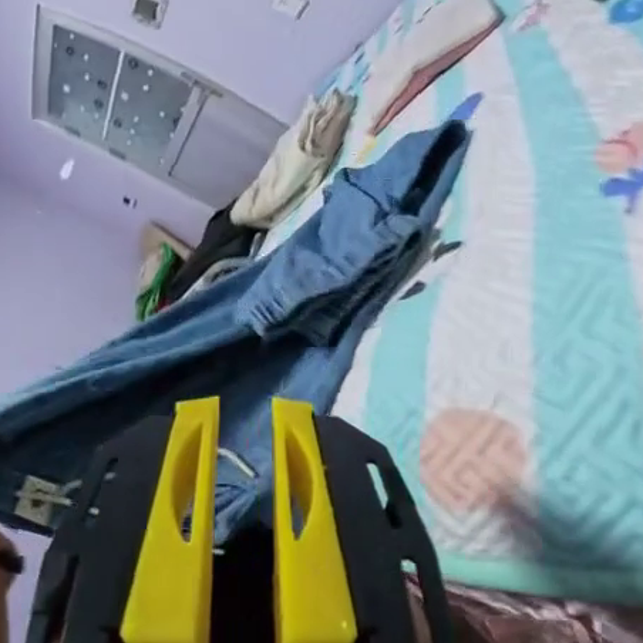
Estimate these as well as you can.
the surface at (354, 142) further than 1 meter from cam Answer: No.
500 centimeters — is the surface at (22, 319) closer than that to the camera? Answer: Yes.
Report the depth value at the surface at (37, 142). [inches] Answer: 86.2 inches.
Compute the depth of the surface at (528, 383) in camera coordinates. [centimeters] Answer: 20.1 centimeters.
